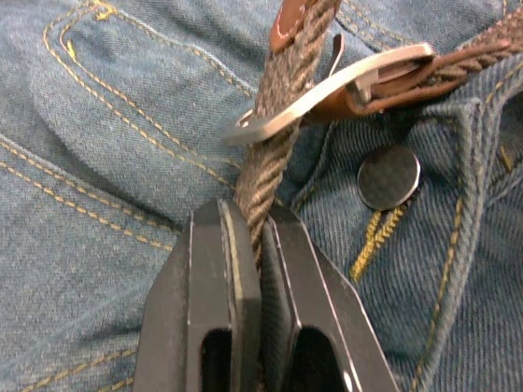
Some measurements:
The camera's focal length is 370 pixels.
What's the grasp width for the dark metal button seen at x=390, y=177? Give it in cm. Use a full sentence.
Edge to edge, the dark metal button seen at x=390, y=177 spans 1.5cm.
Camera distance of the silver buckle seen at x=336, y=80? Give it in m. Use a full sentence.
From the viewpoint of this photo, the silver buckle seen at x=336, y=80 is 0.074m away.
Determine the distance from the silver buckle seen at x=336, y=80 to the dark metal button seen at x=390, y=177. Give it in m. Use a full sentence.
In the real scene, the silver buckle seen at x=336, y=80 and the dark metal button seen at x=390, y=177 are separated by 0.028m, point to point.
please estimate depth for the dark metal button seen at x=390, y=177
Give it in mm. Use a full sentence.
Seen from the camera, the dark metal button seen at x=390, y=177 lies at a depth of 87mm.
